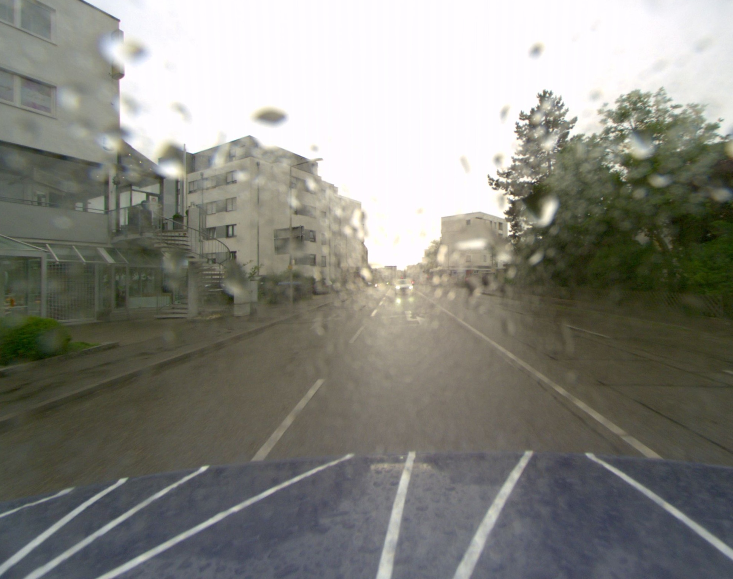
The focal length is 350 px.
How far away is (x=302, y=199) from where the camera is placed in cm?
4065

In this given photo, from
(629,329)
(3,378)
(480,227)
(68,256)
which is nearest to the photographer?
(3,378)

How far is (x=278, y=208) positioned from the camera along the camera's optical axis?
38.2m

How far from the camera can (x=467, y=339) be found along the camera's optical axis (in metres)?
8.69

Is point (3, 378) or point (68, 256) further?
point (68, 256)

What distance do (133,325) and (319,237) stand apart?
97.2 feet

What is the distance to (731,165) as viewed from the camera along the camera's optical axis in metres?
15.8

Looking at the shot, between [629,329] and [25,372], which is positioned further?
[629,329]

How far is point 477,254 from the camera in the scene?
7575cm

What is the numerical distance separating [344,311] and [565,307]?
1150cm

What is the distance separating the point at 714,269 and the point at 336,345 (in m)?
13.2

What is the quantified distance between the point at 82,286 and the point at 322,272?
28.4 metres

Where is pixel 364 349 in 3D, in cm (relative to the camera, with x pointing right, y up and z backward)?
(3, -141, -824)

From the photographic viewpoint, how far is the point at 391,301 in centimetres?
2430

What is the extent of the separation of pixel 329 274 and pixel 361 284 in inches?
666

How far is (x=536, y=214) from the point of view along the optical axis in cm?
2358

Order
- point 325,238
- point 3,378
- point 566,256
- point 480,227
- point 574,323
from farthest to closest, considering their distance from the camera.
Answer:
point 480,227
point 325,238
point 566,256
point 574,323
point 3,378

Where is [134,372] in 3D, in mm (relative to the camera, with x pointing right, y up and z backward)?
(-4163, -1507, -7063)

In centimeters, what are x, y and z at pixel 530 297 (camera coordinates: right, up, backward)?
(1280, -61, -2528)

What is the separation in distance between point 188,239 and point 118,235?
381 centimetres

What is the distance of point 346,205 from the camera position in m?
71.5

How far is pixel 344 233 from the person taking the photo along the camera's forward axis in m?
71.3

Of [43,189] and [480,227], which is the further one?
[480,227]
